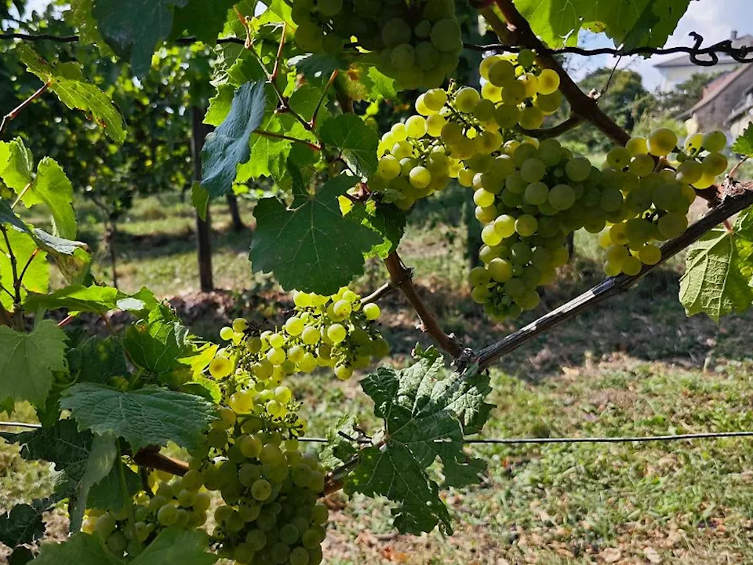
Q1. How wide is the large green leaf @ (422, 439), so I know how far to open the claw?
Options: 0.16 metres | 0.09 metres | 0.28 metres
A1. 0.09 metres

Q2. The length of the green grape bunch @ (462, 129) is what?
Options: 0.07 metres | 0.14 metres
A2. 0.14 metres

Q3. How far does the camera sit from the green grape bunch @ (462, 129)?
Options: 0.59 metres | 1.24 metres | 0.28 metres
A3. 0.59 metres

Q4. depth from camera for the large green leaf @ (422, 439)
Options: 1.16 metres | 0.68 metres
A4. 0.68 metres

